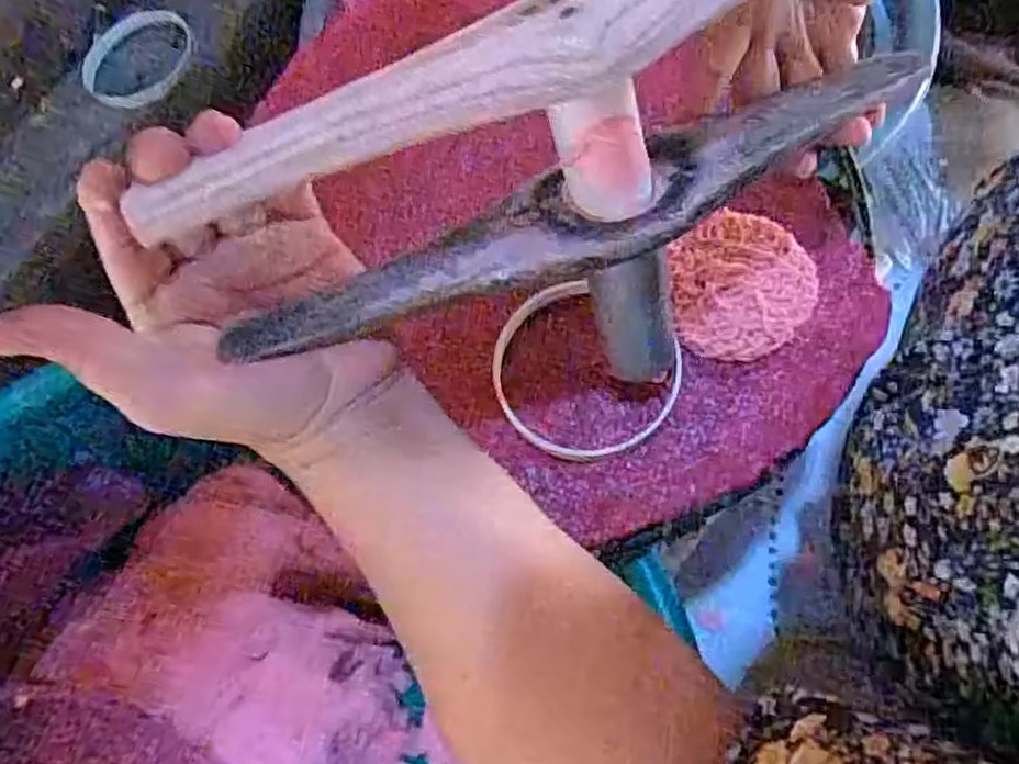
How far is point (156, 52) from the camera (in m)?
0.61
